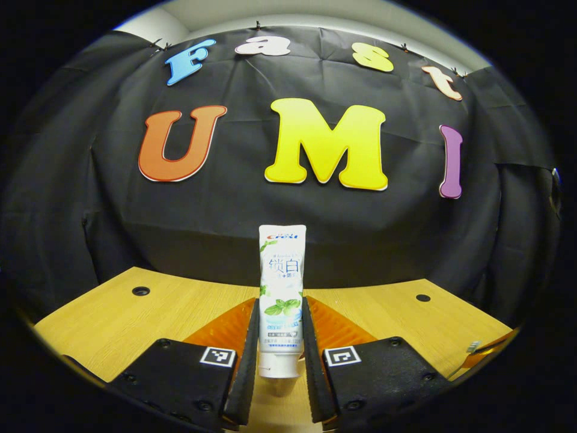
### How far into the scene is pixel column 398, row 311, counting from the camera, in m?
around 0.371 metres

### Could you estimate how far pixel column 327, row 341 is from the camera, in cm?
around 7.5 centimetres

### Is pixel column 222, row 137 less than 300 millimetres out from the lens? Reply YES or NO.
NO

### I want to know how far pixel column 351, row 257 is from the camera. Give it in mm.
around 517 millimetres

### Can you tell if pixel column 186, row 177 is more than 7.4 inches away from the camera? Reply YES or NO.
YES

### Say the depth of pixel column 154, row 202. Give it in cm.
around 45.4 centimetres

